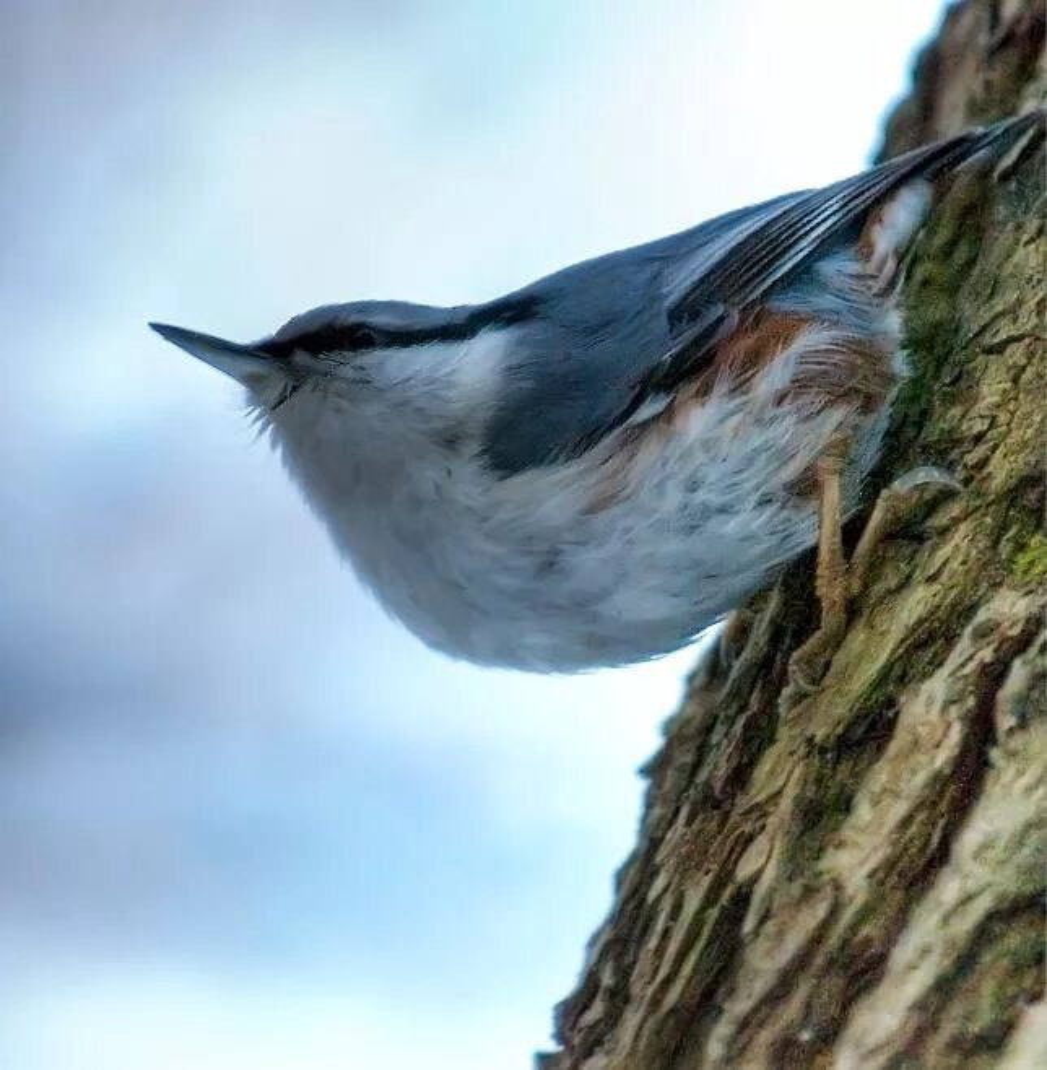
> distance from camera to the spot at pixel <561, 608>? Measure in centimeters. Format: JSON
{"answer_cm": 31.9}
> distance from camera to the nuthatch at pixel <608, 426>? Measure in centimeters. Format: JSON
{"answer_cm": 32.2}
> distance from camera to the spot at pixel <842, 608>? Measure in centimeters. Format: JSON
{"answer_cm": 31.5}
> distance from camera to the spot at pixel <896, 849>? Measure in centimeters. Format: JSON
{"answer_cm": 28.4}
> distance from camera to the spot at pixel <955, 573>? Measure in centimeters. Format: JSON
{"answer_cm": 30.3}
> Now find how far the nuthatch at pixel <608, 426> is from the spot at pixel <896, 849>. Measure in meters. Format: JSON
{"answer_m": 0.075}
